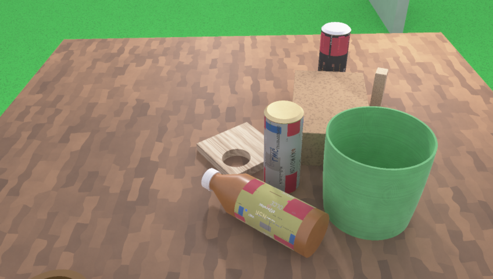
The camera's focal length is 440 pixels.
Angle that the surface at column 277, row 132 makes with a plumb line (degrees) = 0
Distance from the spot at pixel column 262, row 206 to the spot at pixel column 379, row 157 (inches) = 8
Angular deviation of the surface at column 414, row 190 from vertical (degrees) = 2
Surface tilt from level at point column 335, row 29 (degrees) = 2
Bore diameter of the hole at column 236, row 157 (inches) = 2
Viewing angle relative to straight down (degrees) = 53
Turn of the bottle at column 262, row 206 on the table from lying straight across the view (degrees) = 38
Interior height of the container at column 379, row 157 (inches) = 5
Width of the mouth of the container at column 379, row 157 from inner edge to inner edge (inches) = 5
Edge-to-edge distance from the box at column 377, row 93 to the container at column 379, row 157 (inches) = 8
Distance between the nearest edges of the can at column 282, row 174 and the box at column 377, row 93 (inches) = 10
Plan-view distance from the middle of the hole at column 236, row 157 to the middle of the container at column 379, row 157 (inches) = 8
